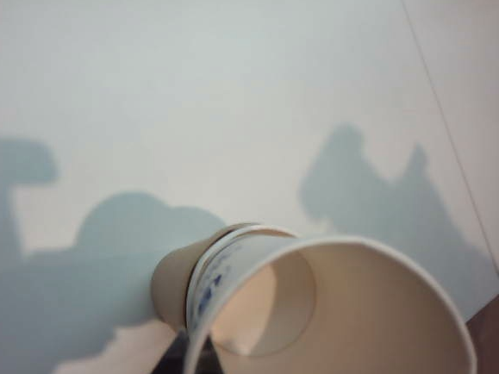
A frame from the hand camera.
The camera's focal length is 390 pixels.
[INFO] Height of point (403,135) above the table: 0mm
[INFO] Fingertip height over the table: 163mm
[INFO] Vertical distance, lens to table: 256mm
